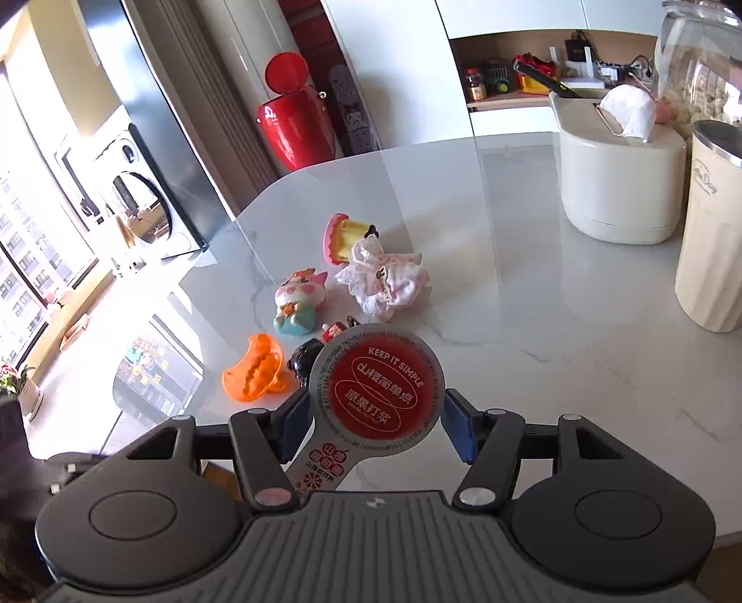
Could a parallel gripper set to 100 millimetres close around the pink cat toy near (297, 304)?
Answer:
Yes.
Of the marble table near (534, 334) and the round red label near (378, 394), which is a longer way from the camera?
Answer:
marble table
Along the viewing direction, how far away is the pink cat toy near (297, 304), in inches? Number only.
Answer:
11.7
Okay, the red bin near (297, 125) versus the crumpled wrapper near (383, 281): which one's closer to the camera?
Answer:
crumpled wrapper
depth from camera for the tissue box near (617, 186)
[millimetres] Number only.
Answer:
212
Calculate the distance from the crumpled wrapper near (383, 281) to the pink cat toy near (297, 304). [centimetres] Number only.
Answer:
8.0
